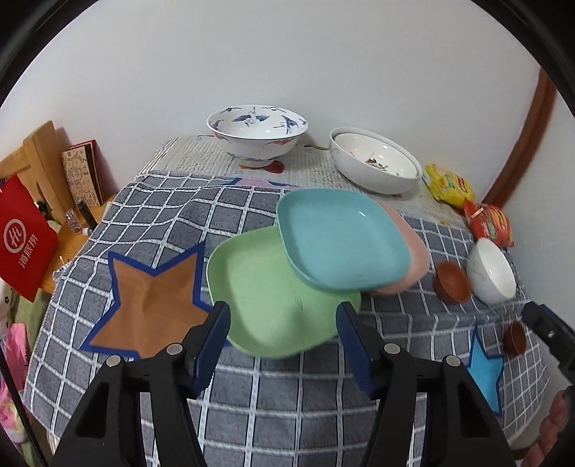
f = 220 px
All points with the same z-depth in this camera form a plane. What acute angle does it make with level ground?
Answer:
43 deg
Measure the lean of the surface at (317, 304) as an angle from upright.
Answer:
63 deg
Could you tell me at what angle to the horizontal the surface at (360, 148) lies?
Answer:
56 deg
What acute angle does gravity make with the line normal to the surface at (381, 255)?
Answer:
30 deg
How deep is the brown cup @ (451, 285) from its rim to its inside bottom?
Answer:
18 millimeters
